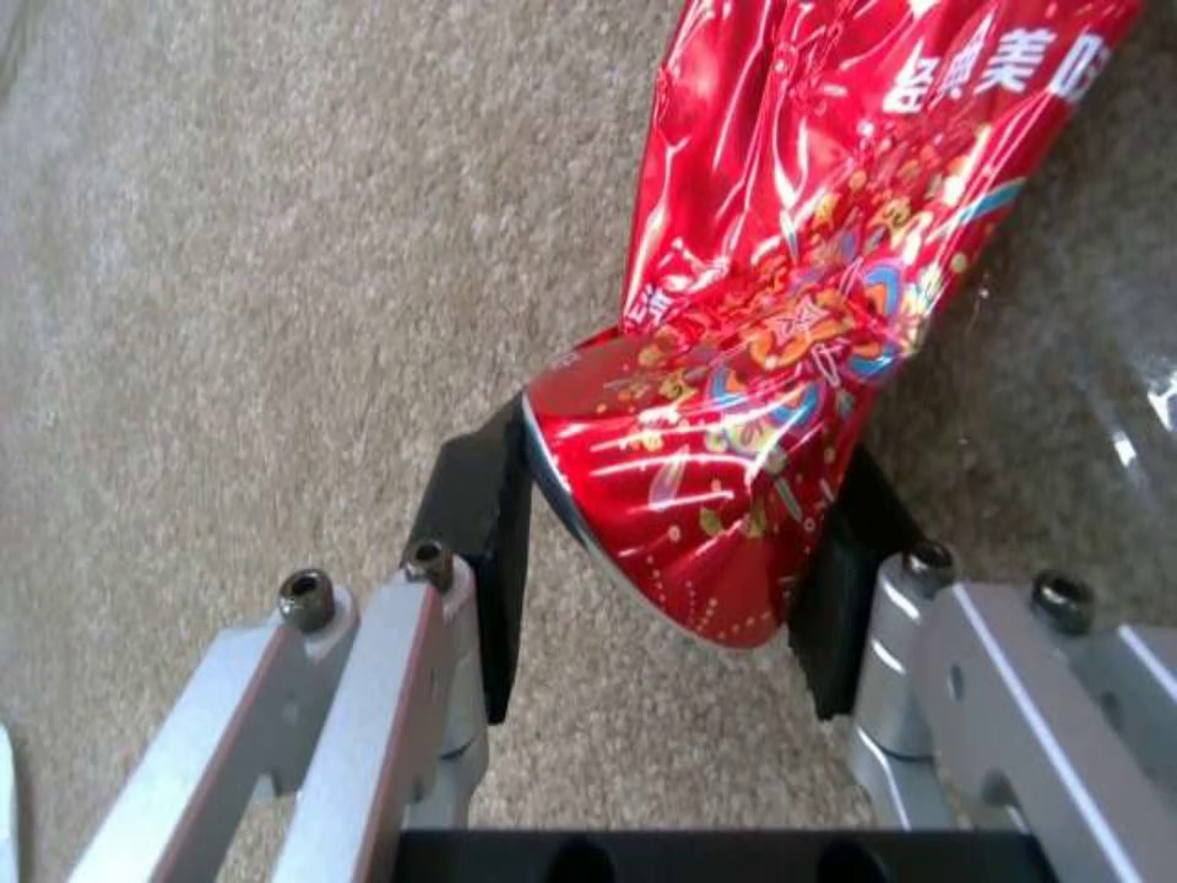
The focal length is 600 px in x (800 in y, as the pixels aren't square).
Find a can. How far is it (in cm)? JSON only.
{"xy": [711, 467], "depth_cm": 8.2}
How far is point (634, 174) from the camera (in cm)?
14.7
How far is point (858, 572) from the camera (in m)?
0.081
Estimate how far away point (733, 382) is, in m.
0.086
